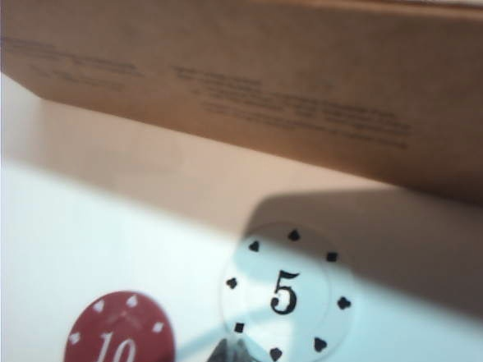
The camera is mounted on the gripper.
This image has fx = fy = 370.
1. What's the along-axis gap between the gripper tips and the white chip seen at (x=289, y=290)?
Around 0.014 m to go.
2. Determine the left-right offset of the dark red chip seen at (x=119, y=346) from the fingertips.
Looks like 0.037 m to the left.
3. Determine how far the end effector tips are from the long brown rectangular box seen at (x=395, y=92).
Around 0.071 m to the long brown rectangular box seen at (x=395, y=92).
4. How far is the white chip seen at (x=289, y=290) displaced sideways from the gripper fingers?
Roughly 0.015 m to the right for the white chip seen at (x=289, y=290).
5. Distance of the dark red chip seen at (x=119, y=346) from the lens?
About 0.115 m.
